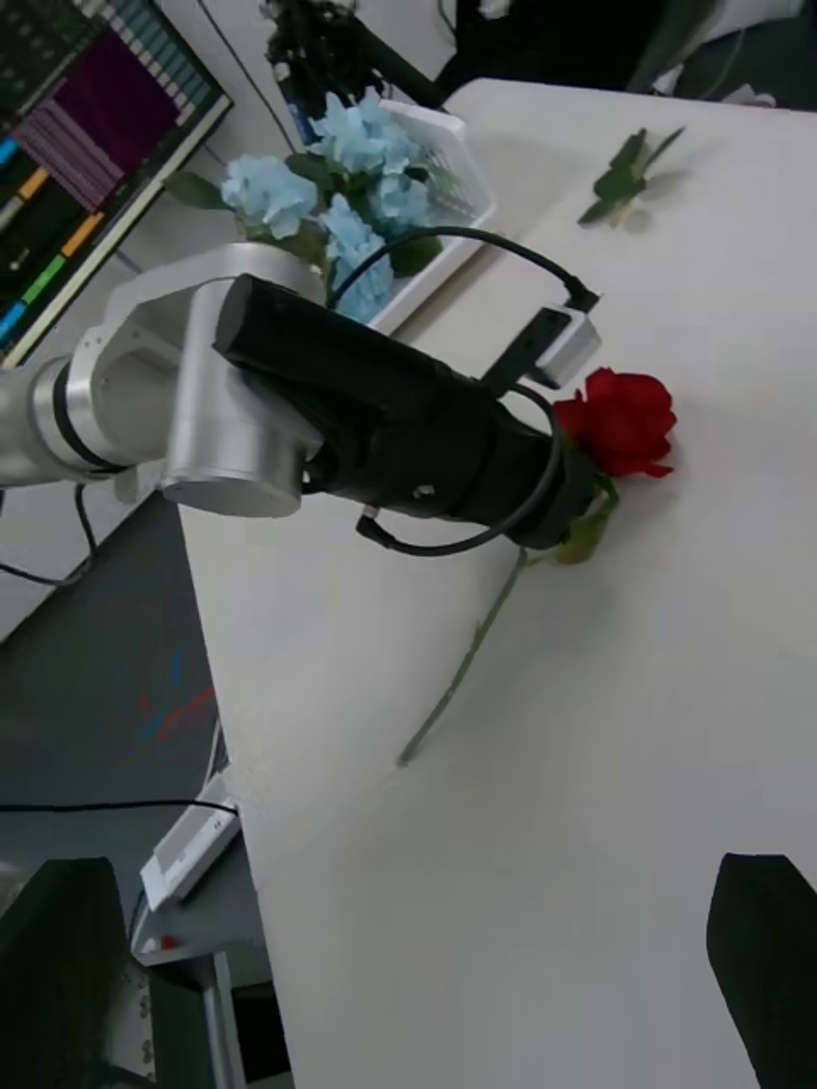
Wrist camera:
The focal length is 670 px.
[request] With +z pointing forward from the camera, does the red rose at (622, 426) have the greater z coordinate compared with the blue flower at (259, 191)?
[reply] no
[request] To bring the camera into contact with one of the red rose at (622, 426) or the blue flower at (259, 191), which needs more travel?
[reply] the blue flower
[request] If you slide a card upward over the picture from the bottom, which of the blue flower at (259, 191) or the red rose at (622, 426) disappears sooner?
[reply] the red rose
[request] Turn this picture upside down. Is the blue flower at (259, 191) then on the right or left of the red rose at (622, 426)?
[reply] right
[request] If a sheet were pulled sideways across the picture so it covered the blue flower at (259, 191) before the red rose at (622, 426), which side would it come from, left or right?
[reply] left
